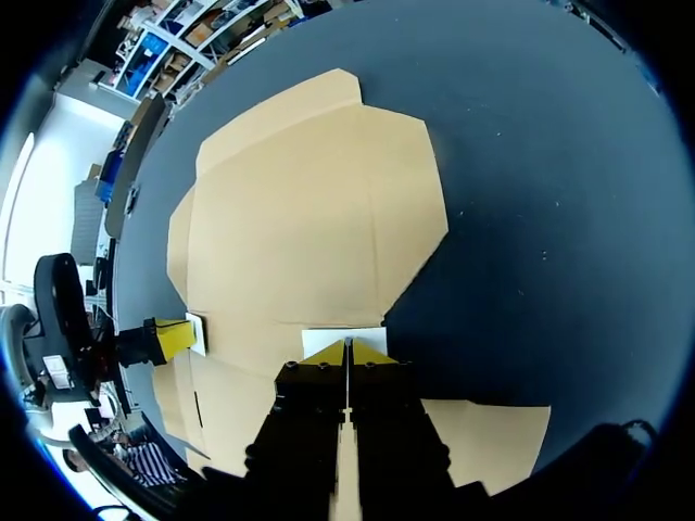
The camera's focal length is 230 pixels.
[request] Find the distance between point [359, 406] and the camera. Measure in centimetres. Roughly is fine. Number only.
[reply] 7
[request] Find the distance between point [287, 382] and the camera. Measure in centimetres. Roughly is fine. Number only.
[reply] 7
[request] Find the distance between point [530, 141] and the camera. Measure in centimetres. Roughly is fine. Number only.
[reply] 8
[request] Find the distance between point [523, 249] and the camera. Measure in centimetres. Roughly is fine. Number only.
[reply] 8
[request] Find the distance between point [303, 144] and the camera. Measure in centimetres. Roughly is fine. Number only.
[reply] 14
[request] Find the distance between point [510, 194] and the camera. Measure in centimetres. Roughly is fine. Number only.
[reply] 9
